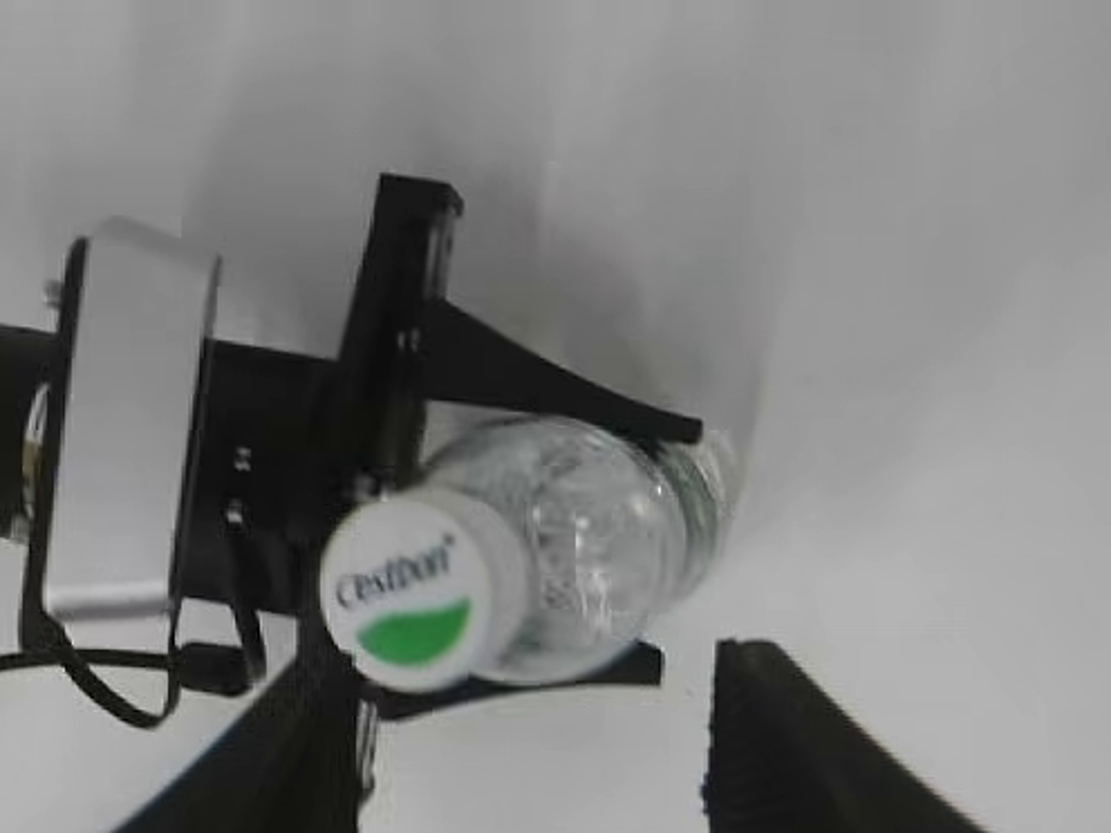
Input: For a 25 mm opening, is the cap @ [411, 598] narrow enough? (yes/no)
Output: no
